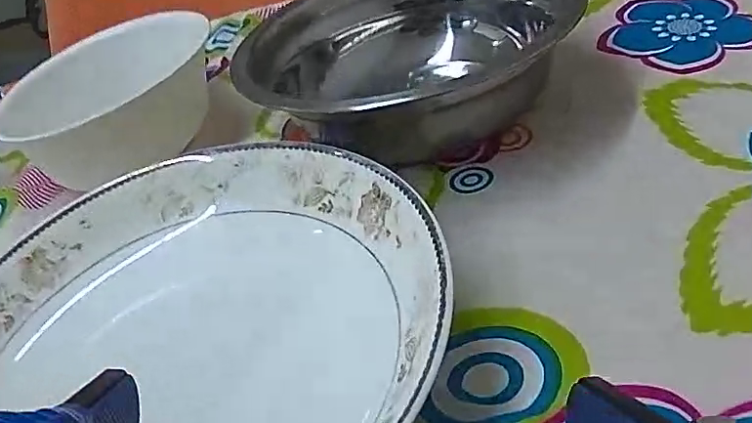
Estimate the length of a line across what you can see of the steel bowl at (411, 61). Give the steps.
Real span ≈ 12.3 cm
Edges: (269, 108), (586, 2)
Span in pixels = sqrt((586 - 269)^2 + (108 - 2)^2) = 334 px
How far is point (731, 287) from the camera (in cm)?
19.2
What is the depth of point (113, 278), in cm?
26.1
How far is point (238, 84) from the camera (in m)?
0.278
